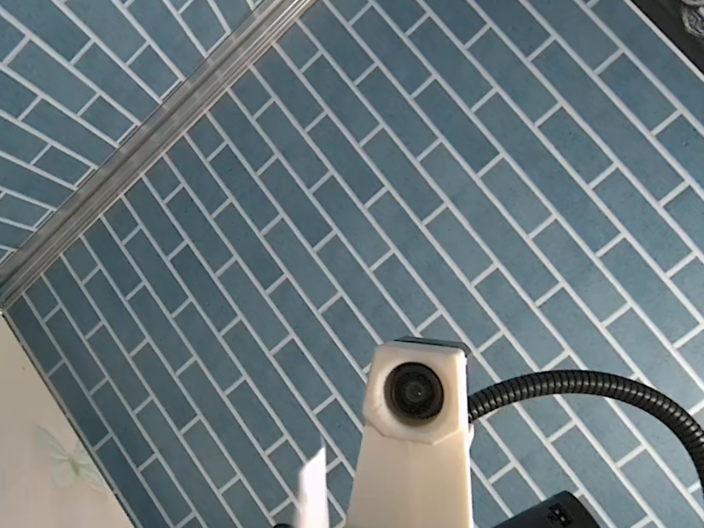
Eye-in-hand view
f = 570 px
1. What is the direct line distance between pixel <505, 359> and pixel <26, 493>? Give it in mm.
557 mm
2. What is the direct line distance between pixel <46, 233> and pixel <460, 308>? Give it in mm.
568 mm
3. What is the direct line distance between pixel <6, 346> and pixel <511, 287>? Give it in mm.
635 mm
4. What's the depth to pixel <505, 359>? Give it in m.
0.71 m
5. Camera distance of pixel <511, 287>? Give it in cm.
72 cm
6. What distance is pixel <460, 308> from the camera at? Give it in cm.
72 cm
